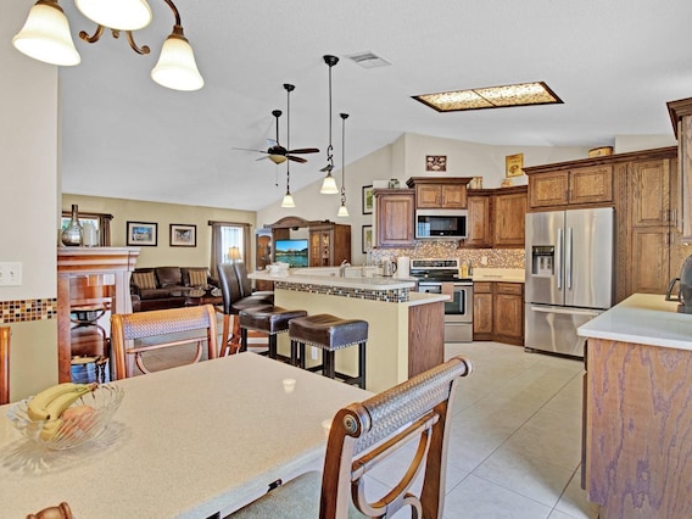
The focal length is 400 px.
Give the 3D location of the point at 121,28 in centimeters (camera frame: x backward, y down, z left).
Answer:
(-126, -74, 73)

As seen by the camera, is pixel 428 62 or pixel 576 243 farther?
pixel 576 243

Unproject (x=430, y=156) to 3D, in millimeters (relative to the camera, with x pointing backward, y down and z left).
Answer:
(-6321, -1625, -1334)

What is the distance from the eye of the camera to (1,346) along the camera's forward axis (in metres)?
1.28

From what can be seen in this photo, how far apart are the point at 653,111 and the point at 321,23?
343 centimetres

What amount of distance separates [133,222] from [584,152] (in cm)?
883

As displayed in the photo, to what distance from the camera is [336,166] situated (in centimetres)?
790

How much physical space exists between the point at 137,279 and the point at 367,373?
7007mm

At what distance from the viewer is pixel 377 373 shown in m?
3.33

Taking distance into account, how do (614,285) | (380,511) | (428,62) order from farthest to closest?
(614,285) > (428,62) > (380,511)

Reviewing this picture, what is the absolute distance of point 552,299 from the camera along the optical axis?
477cm

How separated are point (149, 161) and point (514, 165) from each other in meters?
6.05

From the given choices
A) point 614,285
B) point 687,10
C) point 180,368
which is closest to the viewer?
point 180,368

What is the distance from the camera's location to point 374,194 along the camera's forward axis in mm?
6308

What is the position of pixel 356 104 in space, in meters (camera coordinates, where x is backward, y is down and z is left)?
(-5.04, -1.96, -0.13)

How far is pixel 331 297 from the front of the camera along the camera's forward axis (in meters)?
3.67

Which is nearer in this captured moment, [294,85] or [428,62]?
[428,62]

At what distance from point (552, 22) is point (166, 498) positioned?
131 inches

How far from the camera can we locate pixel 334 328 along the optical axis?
2.82m

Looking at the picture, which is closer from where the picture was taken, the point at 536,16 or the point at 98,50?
the point at 536,16

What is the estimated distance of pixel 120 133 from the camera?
227 inches

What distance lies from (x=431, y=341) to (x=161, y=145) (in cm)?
530

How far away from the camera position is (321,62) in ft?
12.4
